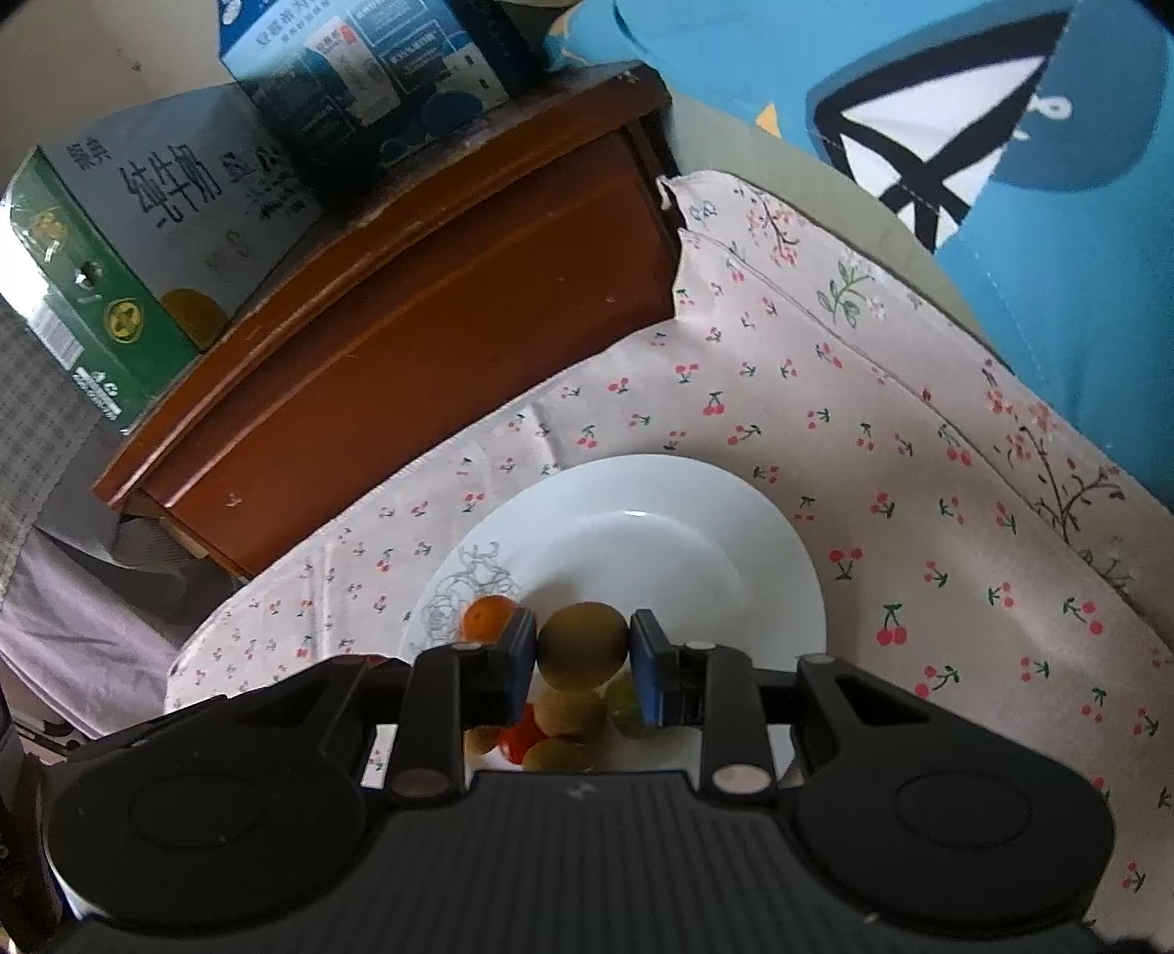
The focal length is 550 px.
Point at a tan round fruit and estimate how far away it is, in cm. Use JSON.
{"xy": [585, 637], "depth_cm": 13.6}
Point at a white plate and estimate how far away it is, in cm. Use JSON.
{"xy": [674, 538], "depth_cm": 25.0}
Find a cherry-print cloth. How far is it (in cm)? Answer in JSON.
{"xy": [996, 571], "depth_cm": 16.3}
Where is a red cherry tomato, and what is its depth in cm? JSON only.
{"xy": [519, 740], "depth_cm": 20.5}
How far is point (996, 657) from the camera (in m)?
0.15
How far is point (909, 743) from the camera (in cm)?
5.7
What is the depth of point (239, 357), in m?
0.28
